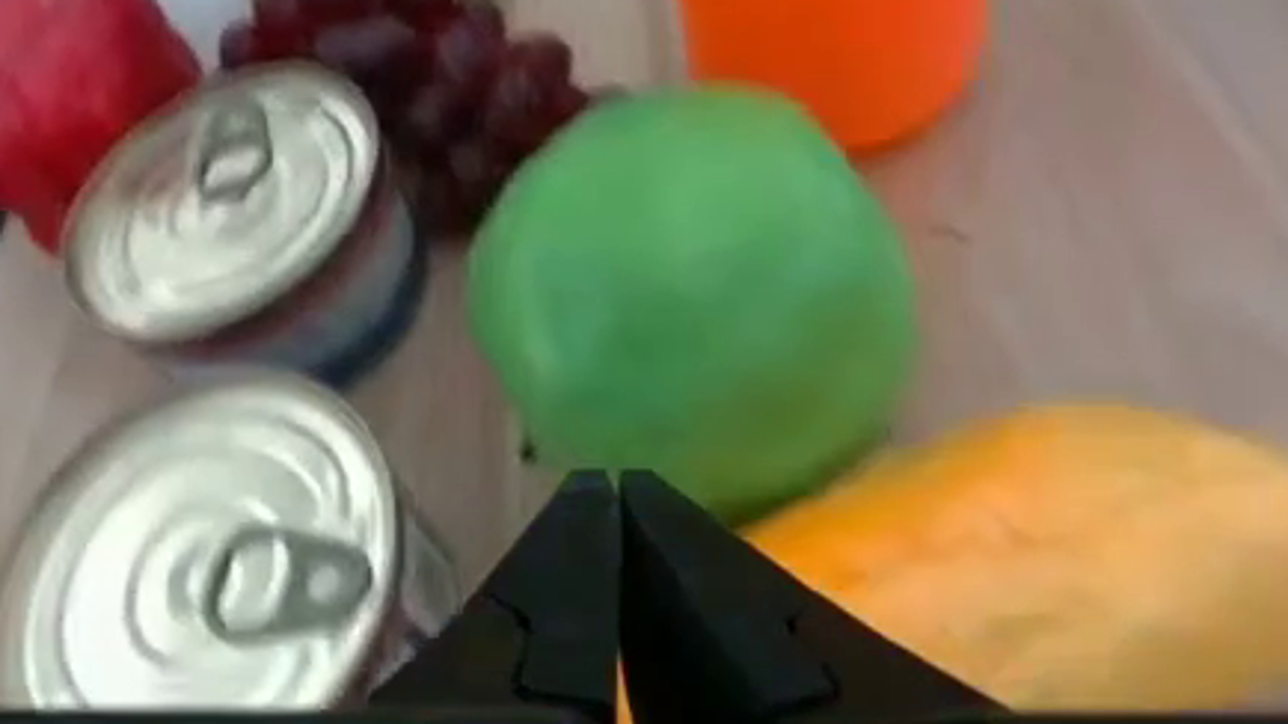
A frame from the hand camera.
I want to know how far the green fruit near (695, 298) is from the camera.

About 15 cm from the camera.

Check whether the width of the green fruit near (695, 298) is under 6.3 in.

Yes.

